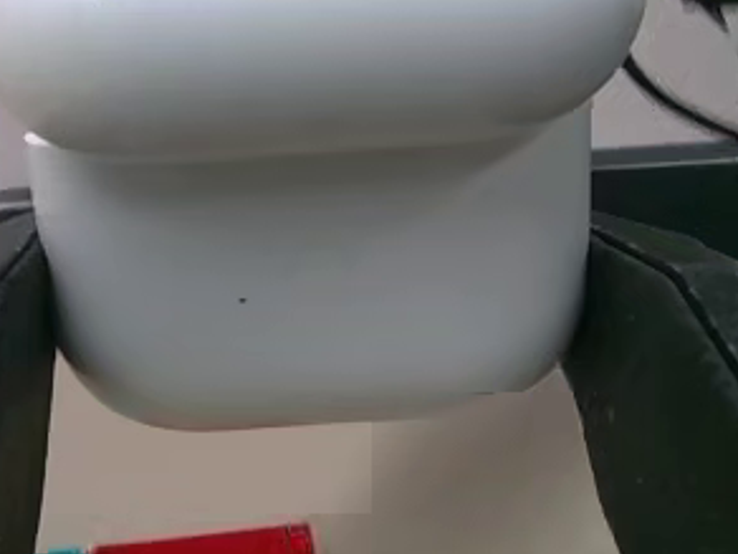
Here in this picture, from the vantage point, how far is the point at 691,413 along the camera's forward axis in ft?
0.251

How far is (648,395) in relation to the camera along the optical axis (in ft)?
0.277

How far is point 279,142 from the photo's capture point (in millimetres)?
77

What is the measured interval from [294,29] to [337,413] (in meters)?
0.039

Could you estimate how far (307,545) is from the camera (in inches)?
13.16

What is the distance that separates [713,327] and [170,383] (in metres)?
0.046

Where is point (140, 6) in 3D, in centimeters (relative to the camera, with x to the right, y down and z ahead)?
(-1.6, -2.0, 6.9)

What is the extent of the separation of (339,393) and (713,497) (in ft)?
0.109

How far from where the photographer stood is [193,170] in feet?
0.271

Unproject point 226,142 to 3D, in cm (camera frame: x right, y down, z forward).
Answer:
(-1.1, -1.0, 7.6)

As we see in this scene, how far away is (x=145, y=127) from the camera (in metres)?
0.074

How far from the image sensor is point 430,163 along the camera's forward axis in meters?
0.085

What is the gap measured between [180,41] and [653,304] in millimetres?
43

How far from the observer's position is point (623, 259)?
0.090 metres

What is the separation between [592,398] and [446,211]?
0.076 ft

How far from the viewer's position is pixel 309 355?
3.60 inches

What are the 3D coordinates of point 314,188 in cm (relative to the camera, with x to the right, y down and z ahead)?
(-0.5, -0.8, 8.5)
